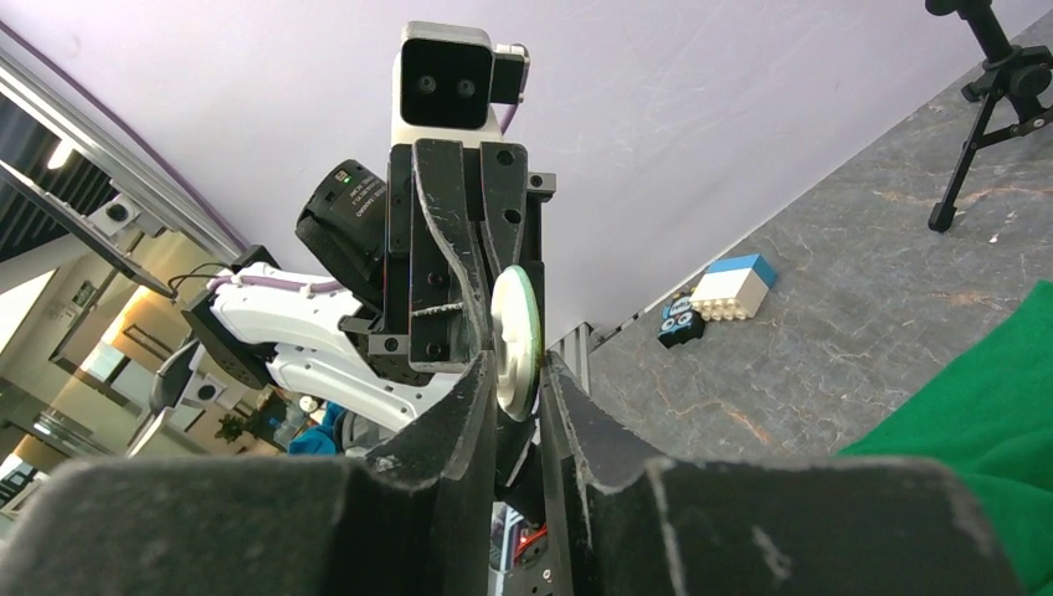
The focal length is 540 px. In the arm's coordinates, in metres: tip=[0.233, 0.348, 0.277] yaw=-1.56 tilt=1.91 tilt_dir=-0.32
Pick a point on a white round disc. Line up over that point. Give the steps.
White round disc: pixel (513, 307)
Where the gripper would land: below the image
Offset right in the image ≈ 0.010 m
Offset up in the image ≈ -0.001 m
Image right, in the arm's axes = (cos(yaw), sin(yaw)) = (cos(-1.56), sin(-1.56)) = (0.011, -1.000)
Image up, in the arm's axes = (-sin(yaw), cos(yaw)) = (1.000, 0.011)
Move = offset right · image right + offset up · image up = 0.010 · (0.011, -1.000) + (-0.001) · (1.000, 0.011) = (-0.001, -0.010) m
Target = tip + move = (0.233, 0.348) + (-0.001, -0.010) = (0.232, 0.338) m
Distance to move = √((-0.001)² + (-0.010)²) = 0.010 m
Already lined up (within 0.02 m)? 0.010 < 0.02, so yes
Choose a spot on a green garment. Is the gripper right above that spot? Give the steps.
Green garment: pixel (974, 422)
Where the gripper would land: below the image
Offset right in the image ≈ 0.115 m
Offset up in the image ≈ 0.120 m
Image right, in the arm's axes = (cos(yaw), sin(yaw)) = (cos(-1.56), sin(-1.56)) = (0.011, -1.000)
Image up, in the arm's axes = (-sin(yaw), cos(yaw)) = (1.000, 0.011)
Move = offset right · image right + offset up · image up = 0.115 · (0.011, -1.000) + 0.120 · (1.000, 0.011) = (0.121, -0.114) m
Target = tip + move = (0.233, 0.348) + (0.121, -0.114) = (0.354, 0.234) m
Distance to move = √(0.121² + (-0.114)²) = 0.166 m
Lined up (within 0.02 m)? 0.166 ≥ 0.02, so no
